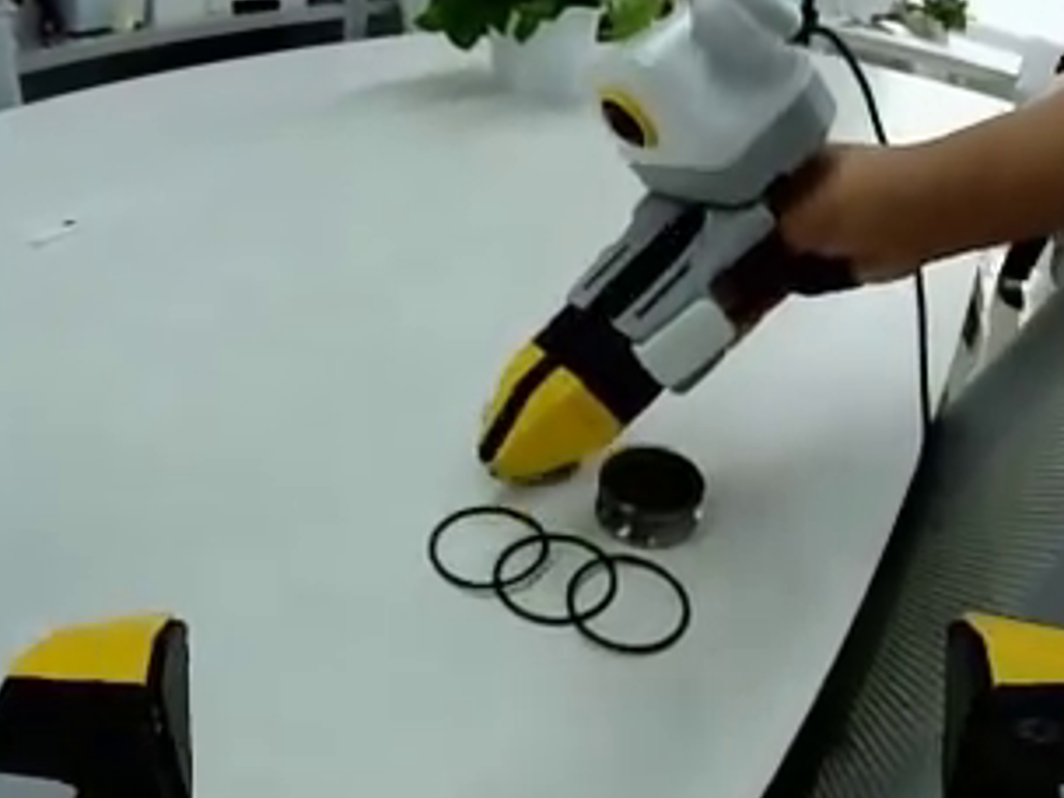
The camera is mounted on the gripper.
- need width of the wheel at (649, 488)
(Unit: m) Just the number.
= 0.039
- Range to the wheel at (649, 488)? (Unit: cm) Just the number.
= 27.8
